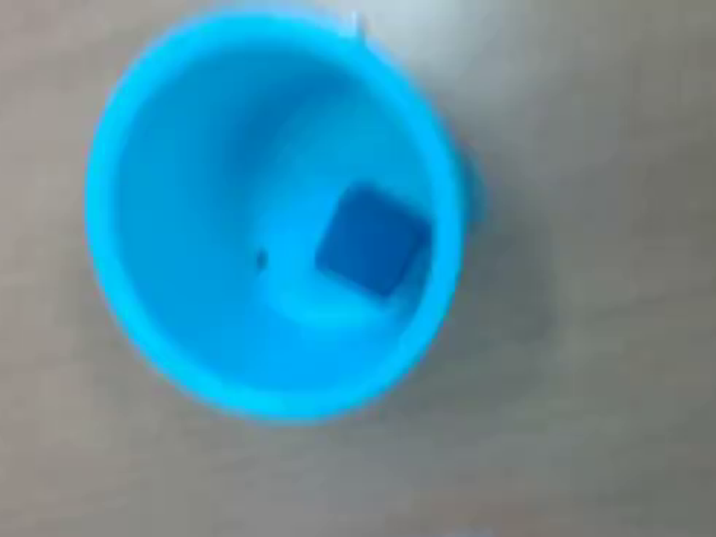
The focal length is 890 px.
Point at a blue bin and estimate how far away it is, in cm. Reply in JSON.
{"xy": [277, 207], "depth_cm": 29.7}
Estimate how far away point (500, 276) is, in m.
0.30
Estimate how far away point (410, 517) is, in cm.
32.7
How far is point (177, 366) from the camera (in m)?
0.24
